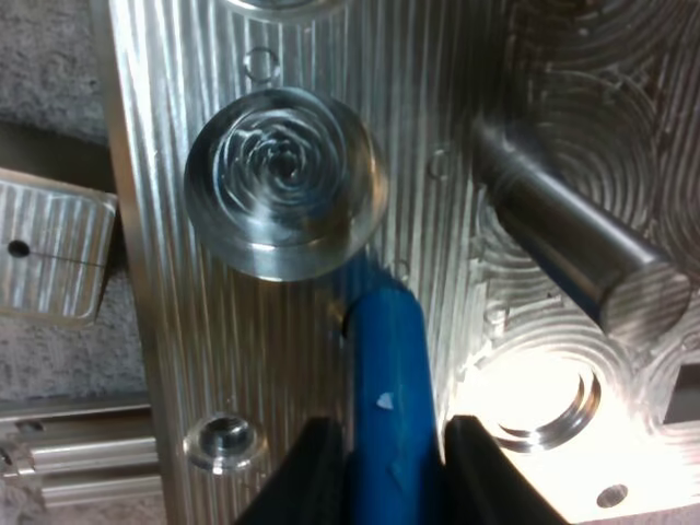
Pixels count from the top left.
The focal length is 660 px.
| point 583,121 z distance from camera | 0.140 meters |
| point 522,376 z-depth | 0.170 meters |
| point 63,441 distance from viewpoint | 0.198 meters |
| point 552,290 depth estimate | 0.159 meters |
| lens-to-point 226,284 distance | 0.142 meters |
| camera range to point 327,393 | 0.161 meters |
